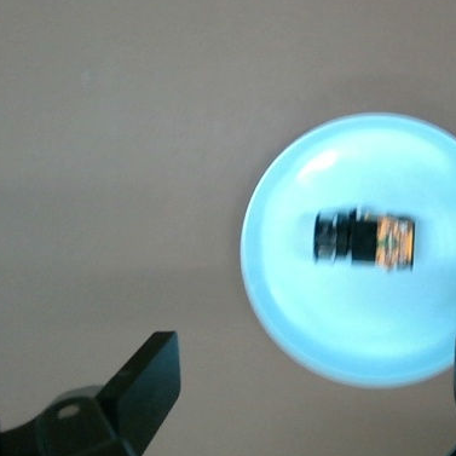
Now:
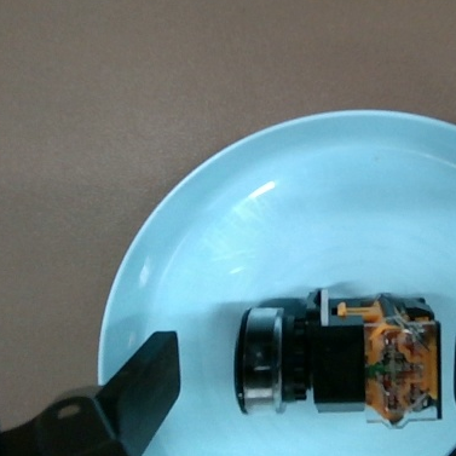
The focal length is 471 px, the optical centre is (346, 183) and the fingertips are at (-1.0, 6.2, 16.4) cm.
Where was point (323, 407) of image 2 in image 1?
[355, 261]
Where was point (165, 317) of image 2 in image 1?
[274, 221]
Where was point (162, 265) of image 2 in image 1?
[271, 194]
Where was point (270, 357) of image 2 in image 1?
[331, 234]
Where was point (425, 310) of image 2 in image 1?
[408, 218]
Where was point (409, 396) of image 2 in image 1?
[397, 257]
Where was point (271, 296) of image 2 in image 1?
[331, 206]
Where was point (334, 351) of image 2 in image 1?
[361, 233]
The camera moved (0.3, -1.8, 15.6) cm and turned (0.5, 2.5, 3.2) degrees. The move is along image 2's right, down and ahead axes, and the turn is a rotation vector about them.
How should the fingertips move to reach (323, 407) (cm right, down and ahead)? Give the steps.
In image 1: (355, 261)
Lens distortion: small
Without the rotation = (355, 261) rotated by (-0.5, -2.5, -3.2) degrees = (339, 265)
Parallax in y = 265 - 407 = -142 px
Pixels from centre = 265 - 183 = 82 px
Depth = (focal length * move down - pixels from centre * move ahead) / parallax = (471 * (-1.8) - 82 * 15.6) / (-142) = (-847.8 - 1279.2) / (-142) = -2127 / (-142) = 15.0 cm
Right of the camera = (x - centre x) * depth / focal length = (323 - 346) * 15.0 / 471 = -0.7 cm
Down from the camera = (y - centre y) * depth / focal length = (407 - 183) * 15.0 / 471 = 7.1 cm
From the fingertips = (right, down, depth) - fingertips = (-0.7, 7.1, 15.0) - (-1.0, 6.2, 16.4) = (0.3, 0.9, -1.4) cm
If I closed now, would that point be between the fingertips? yes
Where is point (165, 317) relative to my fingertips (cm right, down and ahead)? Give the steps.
In image 1: (274, 221)
Lens distortion: small
Without the rotation = (274, 221) rotated by (-0.5, -2.5, -3.2) degrees = (255, 230)
Parallax in x = 255 - 165 = 90 px
Pixels from centre = 255 - 346 = -91 px
Depth = (focal length * move right - pixels from centre * move ahead) / parallax = (471 * 0.3 - (-91) * 15.6) / 90 = (141.3 - (-1419.6)) / 90 = 1560.9 / 90 = 17.3 cm
Right of the camera = (x - centre x) * depth / focal length = (165 - 346) * 17.3 / 471 = -6.6 cm
Down from the camera = (y - centre y) * depth / focal length = (317 - 183) * 17.3 / 471 = 4.9 cm
From the fingertips = (right, down, depth) - fingertips = (-6.6, 4.9, 17.3) - (-1.0, 6.2, 16.4) = (-5.6, -1.3, 0.9) cm
If I closed now, would that point be between the fingertips? no
